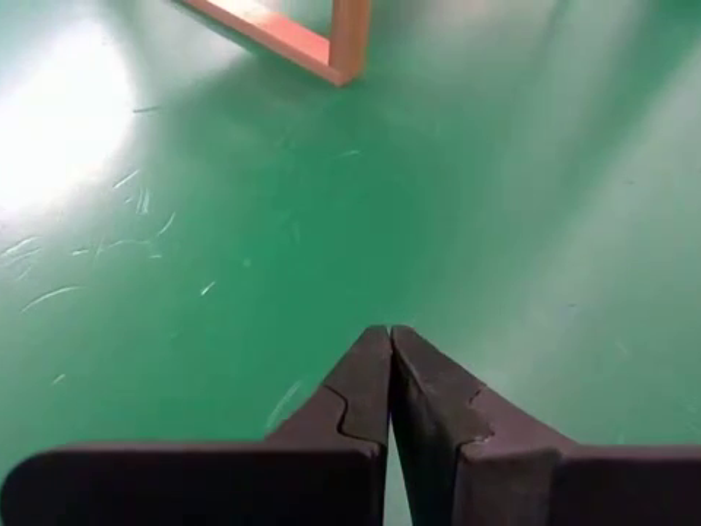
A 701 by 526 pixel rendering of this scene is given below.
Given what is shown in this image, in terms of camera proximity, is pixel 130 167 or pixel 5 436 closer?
pixel 5 436

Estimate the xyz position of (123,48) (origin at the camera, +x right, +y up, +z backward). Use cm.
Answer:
(-12.1, 11.4, -25.0)

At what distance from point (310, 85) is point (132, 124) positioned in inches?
3.48

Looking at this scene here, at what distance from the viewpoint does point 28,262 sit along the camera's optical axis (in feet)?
0.540

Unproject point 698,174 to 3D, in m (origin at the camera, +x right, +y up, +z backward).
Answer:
(0.168, 0.042, -0.226)

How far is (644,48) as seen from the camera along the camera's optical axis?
300 mm

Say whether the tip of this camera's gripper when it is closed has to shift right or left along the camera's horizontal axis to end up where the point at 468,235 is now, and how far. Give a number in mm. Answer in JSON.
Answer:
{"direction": "right", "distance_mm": 37}

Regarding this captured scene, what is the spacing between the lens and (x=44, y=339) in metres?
0.147

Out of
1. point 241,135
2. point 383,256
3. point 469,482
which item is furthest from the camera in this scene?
point 241,135

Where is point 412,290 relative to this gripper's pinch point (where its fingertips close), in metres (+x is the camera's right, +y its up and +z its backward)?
(0.012, 0.010, -0.061)

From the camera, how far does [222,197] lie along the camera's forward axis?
19.0cm

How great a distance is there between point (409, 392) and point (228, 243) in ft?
0.381

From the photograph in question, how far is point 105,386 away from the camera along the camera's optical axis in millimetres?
140

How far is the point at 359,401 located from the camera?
0.223 feet

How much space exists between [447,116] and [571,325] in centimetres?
12.2

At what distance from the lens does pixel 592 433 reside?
14.3 cm

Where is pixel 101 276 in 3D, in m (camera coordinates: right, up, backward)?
(-0.086, -0.005, -0.163)

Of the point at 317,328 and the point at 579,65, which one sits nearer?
the point at 317,328

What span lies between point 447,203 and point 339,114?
0.073 metres

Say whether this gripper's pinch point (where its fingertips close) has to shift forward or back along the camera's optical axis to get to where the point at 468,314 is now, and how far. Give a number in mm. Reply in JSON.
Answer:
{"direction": "forward", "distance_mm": 57}

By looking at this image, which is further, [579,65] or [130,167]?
[579,65]

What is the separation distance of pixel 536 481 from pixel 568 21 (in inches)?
13.84

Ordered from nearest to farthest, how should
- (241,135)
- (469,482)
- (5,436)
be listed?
(469,482) < (5,436) < (241,135)

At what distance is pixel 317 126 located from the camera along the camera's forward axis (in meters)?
0.224

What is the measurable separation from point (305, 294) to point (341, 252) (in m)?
0.023

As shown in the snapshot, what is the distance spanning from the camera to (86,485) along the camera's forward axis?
0.109 feet

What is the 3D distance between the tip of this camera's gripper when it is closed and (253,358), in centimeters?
5.8
